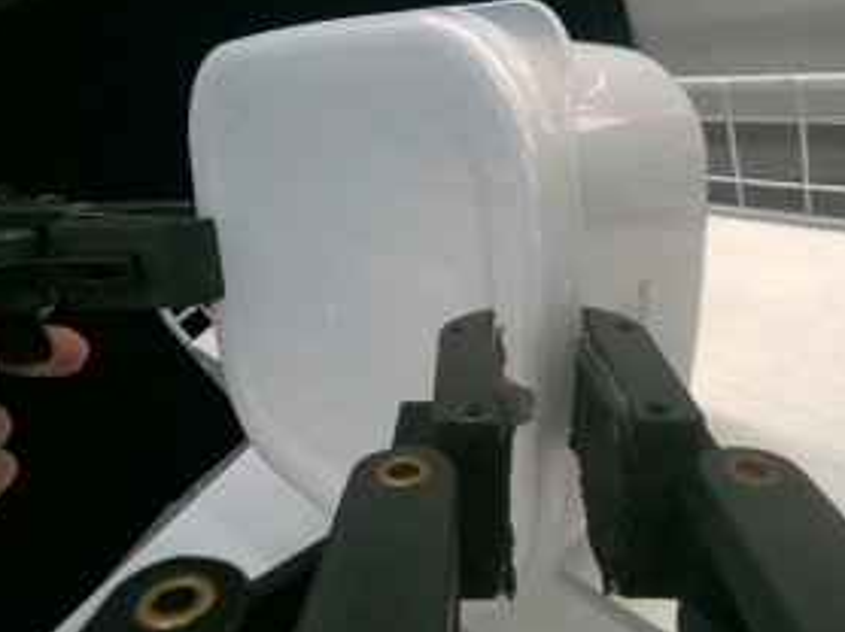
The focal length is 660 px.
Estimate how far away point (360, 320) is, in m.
0.17
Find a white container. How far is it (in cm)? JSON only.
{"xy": [451, 159], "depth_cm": 12.0}
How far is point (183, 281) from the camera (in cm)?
17.5
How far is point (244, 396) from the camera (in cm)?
20.9
